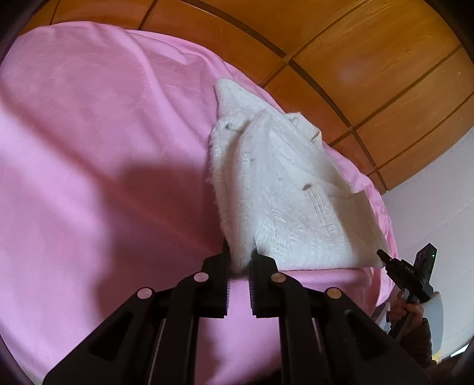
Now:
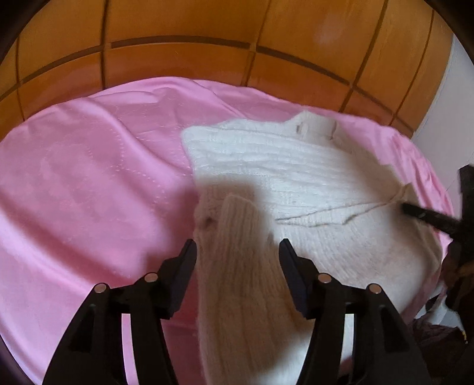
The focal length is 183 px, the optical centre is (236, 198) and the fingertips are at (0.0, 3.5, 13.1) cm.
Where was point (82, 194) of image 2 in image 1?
[91, 114]
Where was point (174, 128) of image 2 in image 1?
[196, 93]
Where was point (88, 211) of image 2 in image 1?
[94, 131]
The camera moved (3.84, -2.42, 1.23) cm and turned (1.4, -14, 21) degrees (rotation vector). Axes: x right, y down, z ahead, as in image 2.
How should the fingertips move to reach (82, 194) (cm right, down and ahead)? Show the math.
In image 1: (91, 114)
Lens distortion: large, but it mostly cancels out here
Without the rotation = (91, 114) rotated by (-1.4, 14, -21) degrees = (138, 172)
Disparity in x = 138 − 82 = 56 px
Pixels from centre = 138 − 236 = -98 px
Depth = (focal length × move right − pixels from centre × move ahead) / disparity = (183 × 3.84 − (-98) × 1.23) / 56 = (702.72 − (-120.54)) / 56 = 823.26 / 56 = 14.7 cm
Right of the camera ≈ -17.0 cm
Down from the camera ≈ -0.4 cm
Offset = (right, down, depth) − fingertips = (-17.0, -0.4, 14.7) − (0.0, 3.5, 13.1) = (-17.0, -3.9, 1.6) cm
Between the fingers? no
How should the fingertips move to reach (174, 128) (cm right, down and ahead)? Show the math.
In image 1: (196, 93)
Lens distortion: too large to triangulate
Estimated depth ≈ 23.9 cm
Right of the camera ≈ -9.1 cm
Down from the camera ≈ -10.0 cm
Offset = (right, down, depth) − fingertips = (-9.1, -10.0, 23.9) − (0.0, 3.5, 13.1) = (-9.1, -13.5, 10.8) cm
Between the fingers? no
